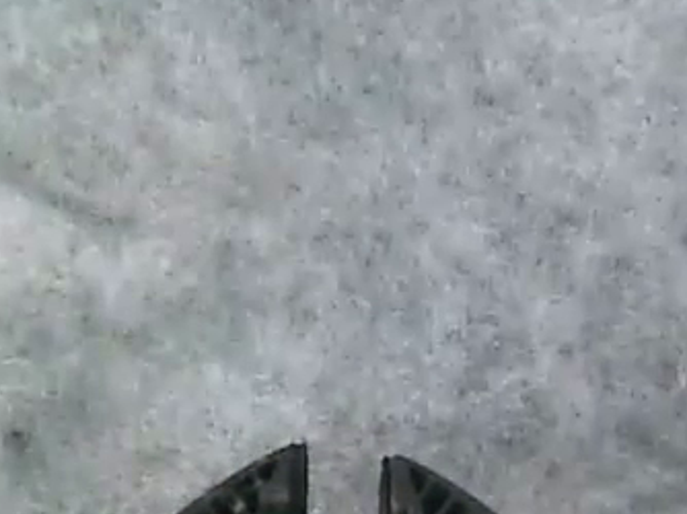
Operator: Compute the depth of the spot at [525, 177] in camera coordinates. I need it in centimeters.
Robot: 15.3
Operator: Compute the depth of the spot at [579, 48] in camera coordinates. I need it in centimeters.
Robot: 15.7
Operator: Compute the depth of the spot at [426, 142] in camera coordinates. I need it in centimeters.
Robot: 15.4
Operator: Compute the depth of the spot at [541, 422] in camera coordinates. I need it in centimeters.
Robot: 14.4
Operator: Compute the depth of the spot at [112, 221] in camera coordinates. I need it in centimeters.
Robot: 15.1
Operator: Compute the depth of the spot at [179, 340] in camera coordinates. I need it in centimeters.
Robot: 14.7
